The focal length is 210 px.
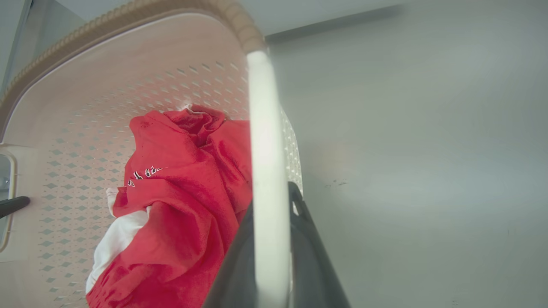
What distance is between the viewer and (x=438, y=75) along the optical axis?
0.280m

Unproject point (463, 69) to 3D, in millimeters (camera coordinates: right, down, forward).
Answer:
(251, -134, 270)

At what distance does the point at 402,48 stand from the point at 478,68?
0.100 meters

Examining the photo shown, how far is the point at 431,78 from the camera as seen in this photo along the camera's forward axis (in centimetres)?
28.3

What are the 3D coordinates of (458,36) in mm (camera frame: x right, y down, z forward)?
(255, -184, 278)

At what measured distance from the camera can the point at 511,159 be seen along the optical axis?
22.8 centimetres

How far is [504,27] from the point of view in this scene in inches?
10.05

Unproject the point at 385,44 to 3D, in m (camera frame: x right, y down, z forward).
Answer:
(0.166, -0.187, 0.309)

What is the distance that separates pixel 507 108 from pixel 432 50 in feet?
0.396

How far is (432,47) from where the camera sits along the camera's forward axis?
11.43 inches

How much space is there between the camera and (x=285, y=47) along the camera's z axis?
1.109 feet

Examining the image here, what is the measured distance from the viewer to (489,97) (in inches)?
9.94

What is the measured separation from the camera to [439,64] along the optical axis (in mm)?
283

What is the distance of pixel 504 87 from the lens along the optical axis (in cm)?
25.1
